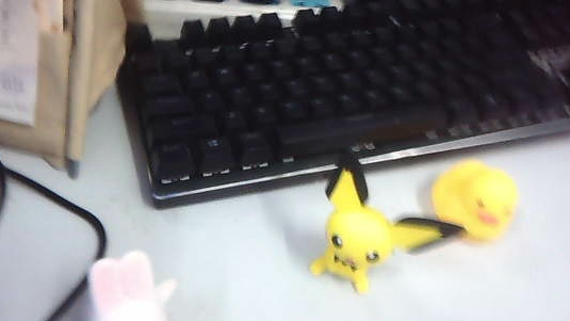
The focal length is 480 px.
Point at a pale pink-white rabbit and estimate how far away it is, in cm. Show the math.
Location: (127, 316)
Endpoints: (90, 308), (164, 310)
Apparent span = √((164 - 90)² + (310 - 308)²) = 74 px
True span ≈ 2.7 cm
Distance from the camera = focal length × true span / apparent span = 480 × 2.7 / 74 = 17.5 cm
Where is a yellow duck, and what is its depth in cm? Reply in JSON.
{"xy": [475, 195], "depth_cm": 26.5}
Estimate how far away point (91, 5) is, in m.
0.244
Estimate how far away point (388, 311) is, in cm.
24.8
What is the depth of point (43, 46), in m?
0.250
